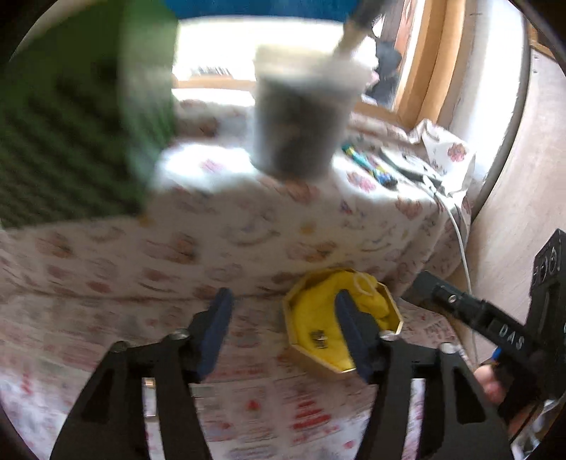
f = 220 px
1. What's the depth to point column 309, row 116? No need to be exact. Tell me briefly.
The depth of point column 309, row 116 is 14 cm.
2. I want the one farther from the camera, point column 419, row 82 or point column 235, row 393. Use a full sentence.
Of the two, point column 419, row 82 and point column 235, row 393, the farther is point column 419, row 82.
3. what is distance of point column 309, row 174 to the camera
No need to be exact. Use a full sentence.
Seen from the camera, point column 309, row 174 lies at a depth of 17 cm.
4. Figure out whether point column 351, row 93 or point column 456, row 263 is nearer the camera. Use a full sentence.
Measured from the camera, the closer of point column 456, row 263 and point column 351, row 93 is point column 351, row 93.
5. How far from the camera would you say point column 437, row 179 is? No need to be exact. Tell me briefly.
The depth at point column 437, row 179 is 23 cm.
6. Checking: how far is point column 309, row 116 from point column 419, row 82? No need to be exact. Use a full sentence.
The real-world distance between point column 309, row 116 and point column 419, row 82 is approximately 30 cm.
